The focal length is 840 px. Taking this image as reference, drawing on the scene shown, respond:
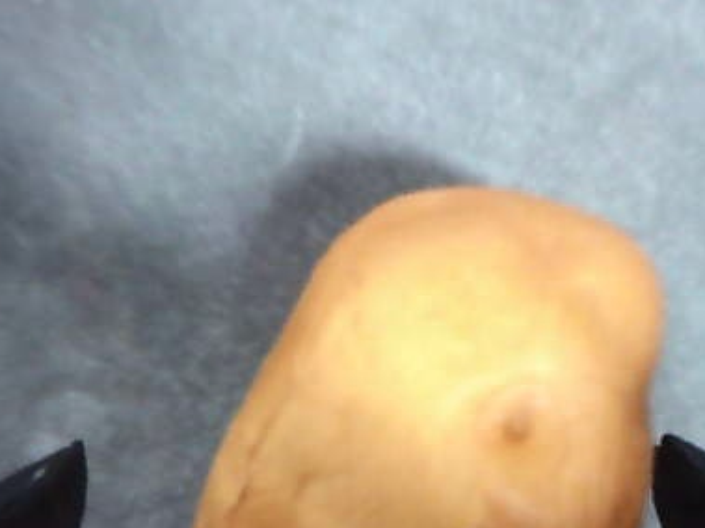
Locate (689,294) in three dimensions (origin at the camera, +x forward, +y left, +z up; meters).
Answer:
(0.165, -0.066, -0.006)

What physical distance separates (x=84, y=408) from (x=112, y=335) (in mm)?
15

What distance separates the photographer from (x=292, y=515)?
0.358 ft

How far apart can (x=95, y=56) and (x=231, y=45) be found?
2.8 centimetres

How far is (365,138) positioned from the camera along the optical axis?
17.1cm

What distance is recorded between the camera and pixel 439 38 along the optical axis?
0.173 metres

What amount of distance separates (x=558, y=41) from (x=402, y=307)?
8.5cm

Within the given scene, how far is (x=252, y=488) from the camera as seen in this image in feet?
0.366

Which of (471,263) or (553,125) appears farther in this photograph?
(553,125)

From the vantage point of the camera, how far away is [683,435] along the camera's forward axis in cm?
16.2

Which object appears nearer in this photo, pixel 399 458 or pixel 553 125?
pixel 399 458

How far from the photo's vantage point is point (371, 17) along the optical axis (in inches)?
6.86

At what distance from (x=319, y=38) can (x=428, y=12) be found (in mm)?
23

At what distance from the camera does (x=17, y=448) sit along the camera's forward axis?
0.542 feet

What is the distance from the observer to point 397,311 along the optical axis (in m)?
0.114

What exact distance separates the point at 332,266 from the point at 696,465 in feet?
0.192

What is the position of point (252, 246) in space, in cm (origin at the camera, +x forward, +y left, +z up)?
(16.9, 2.0, 0.3)

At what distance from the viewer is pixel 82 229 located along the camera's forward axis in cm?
17.0

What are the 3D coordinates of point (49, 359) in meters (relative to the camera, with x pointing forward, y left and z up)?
(0.167, 0.060, -0.019)

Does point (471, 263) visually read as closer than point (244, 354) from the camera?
Yes

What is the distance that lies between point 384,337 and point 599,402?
30 millimetres
